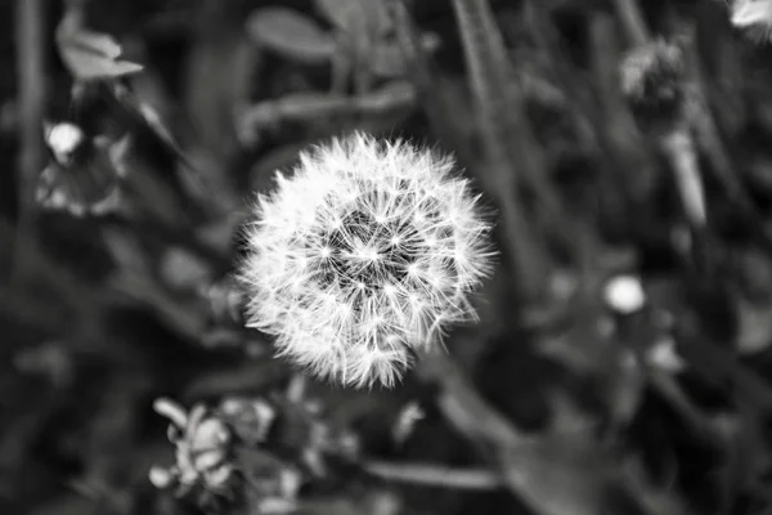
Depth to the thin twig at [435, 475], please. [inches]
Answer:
11.9 inches.
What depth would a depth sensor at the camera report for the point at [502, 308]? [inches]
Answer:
13.0 inches.
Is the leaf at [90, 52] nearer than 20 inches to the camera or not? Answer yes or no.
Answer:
Yes.
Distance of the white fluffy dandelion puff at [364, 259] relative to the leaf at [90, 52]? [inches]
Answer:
2.6 inches.
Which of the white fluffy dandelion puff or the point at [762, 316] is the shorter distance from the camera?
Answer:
The white fluffy dandelion puff.
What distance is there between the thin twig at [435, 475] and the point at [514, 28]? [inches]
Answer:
4.6 inches.
